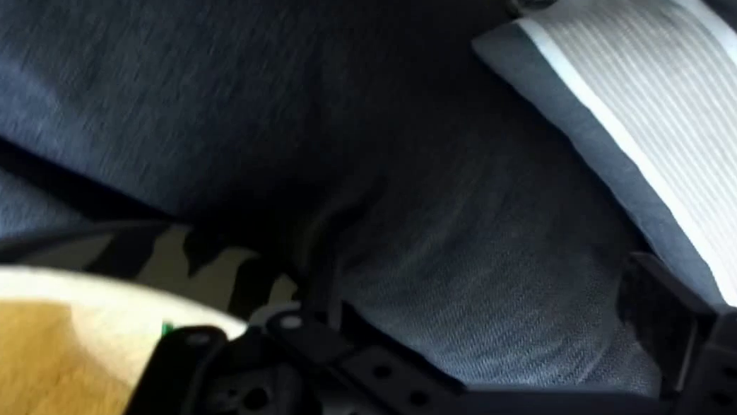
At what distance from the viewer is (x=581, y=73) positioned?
0.355 m

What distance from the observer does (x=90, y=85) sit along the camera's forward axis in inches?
13.01

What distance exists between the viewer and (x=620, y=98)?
0.355 meters

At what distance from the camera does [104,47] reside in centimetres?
32.5

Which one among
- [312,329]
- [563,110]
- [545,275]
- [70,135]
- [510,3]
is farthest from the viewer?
[510,3]

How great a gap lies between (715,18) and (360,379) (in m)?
0.360

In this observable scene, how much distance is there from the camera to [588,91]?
1.178 ft

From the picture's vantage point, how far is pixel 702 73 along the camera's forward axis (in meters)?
0.334

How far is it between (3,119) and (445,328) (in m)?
0.345

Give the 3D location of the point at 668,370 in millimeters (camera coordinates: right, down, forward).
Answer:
(77, 42, 131)

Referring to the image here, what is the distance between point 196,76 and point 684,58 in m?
0.315

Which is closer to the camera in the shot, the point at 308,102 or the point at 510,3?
the point at 308,102

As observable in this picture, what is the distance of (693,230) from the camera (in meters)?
0.408

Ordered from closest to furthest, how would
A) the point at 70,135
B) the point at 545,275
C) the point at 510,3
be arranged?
1. the point at 70,135
2. the point at 545,275
3. the point at 510,3

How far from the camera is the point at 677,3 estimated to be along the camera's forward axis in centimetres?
34.0

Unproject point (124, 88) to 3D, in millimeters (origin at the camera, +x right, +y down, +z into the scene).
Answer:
(-154, -75, 332)

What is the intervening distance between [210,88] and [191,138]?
3.5cm

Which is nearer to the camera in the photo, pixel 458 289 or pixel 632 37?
pixel 632 37

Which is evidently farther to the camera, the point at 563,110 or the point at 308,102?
the point at 563,110

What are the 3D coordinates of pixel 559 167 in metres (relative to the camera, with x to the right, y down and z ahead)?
(0.156, -0.032, 0.419)

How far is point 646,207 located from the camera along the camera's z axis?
419 millimetres

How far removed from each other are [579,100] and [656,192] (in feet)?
0.336

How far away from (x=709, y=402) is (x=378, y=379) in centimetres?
5.4
